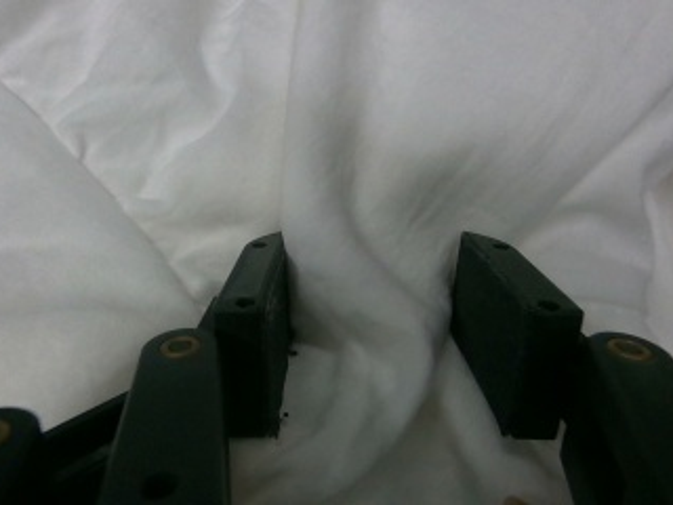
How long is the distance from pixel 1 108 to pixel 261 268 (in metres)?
0.126

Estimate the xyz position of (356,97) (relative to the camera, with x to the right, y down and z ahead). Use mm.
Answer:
(5, -41, 120)

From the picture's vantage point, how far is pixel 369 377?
0.097 m

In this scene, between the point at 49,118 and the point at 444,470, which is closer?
the point at 444,470

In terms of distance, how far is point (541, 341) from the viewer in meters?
0.073

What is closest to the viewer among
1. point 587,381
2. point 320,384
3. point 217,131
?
point 587,381

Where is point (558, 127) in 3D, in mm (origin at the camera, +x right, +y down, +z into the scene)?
(59, -33, 122)

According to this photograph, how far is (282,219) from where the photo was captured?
0.357 ft

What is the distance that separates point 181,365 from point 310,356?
0.042 m

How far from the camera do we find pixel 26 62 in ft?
0.517

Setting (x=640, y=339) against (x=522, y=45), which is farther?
(x=522, y=45)

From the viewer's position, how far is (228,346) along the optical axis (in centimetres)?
7.5

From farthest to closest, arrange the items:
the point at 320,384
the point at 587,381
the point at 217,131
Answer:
the point at 217,131, the point at 320,384, the point at 587,381

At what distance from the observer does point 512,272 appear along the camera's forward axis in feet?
0.279

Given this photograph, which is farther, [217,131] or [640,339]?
[217,131]

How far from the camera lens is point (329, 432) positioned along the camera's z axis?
9.1 centimetres

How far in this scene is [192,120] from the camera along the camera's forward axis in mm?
144

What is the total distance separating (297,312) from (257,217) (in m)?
0.035

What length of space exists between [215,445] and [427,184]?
8.7 centimetres

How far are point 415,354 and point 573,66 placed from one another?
9.2 cm

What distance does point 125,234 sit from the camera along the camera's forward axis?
0.121 meters

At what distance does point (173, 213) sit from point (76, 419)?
7.4cm

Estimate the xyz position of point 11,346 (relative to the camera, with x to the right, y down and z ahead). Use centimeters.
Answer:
(-7.3, 2.1, 10.1)
